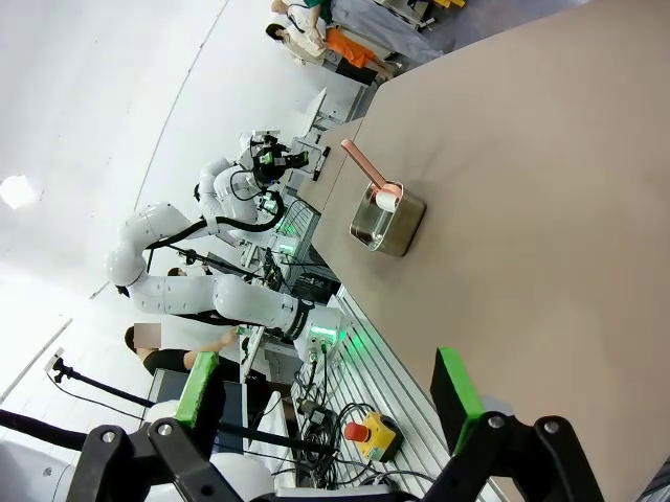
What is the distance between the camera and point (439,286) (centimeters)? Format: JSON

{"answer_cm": 52.5}

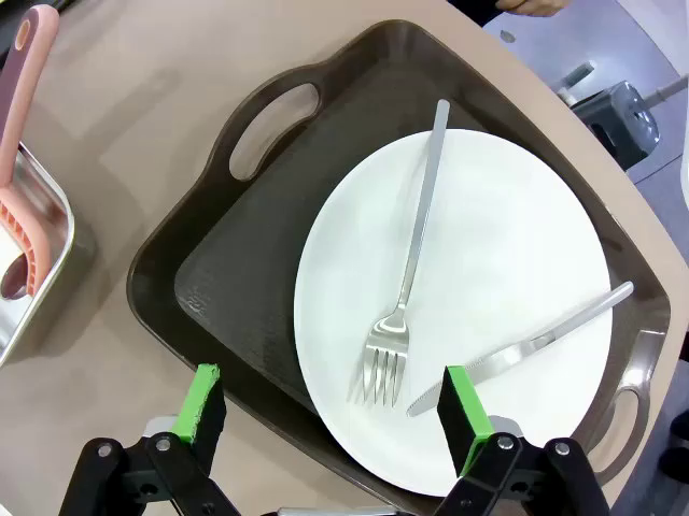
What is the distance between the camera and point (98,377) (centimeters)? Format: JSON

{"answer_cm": 21.1}

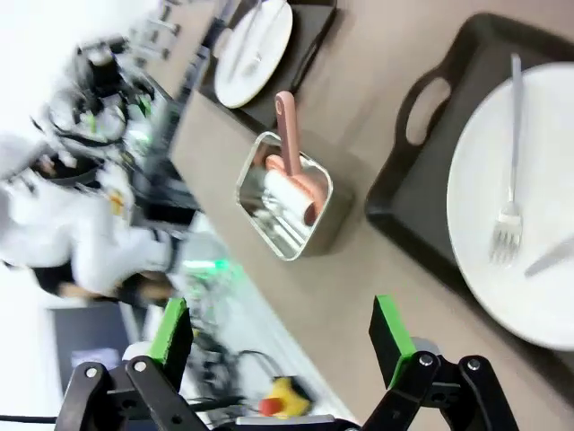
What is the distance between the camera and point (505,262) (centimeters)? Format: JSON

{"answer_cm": 25.9}

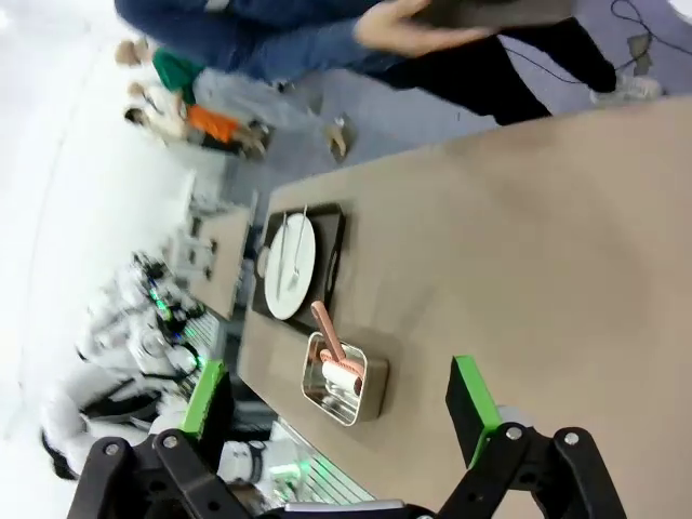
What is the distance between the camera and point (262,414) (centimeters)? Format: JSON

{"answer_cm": 237.7}

